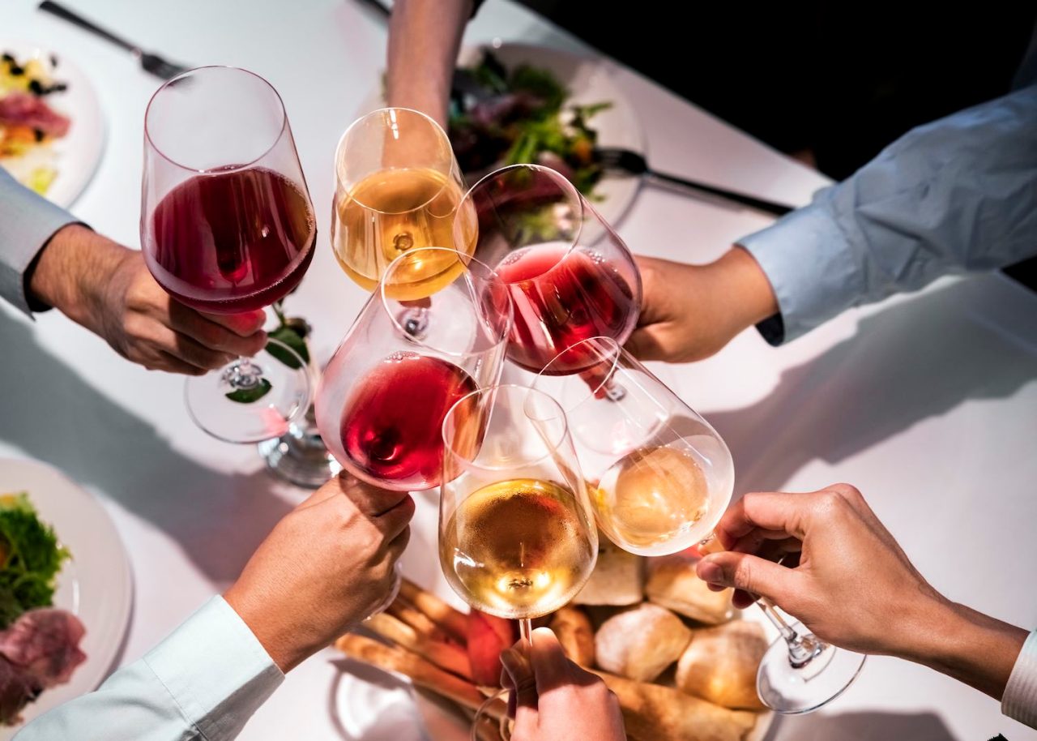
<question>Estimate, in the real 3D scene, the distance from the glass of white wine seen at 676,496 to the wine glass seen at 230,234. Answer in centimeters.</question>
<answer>30.2</answer>
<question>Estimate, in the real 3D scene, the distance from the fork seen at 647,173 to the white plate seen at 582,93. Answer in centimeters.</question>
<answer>10.5</answer>
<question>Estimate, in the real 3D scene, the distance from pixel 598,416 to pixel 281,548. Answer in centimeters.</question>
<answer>21.0</answer>
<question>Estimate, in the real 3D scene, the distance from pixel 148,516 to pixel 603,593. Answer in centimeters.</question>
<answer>33.1</answer>
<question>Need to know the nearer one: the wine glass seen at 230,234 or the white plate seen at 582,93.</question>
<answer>wine glass</answer>
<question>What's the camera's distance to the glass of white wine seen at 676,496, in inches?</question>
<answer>32.6</answer>
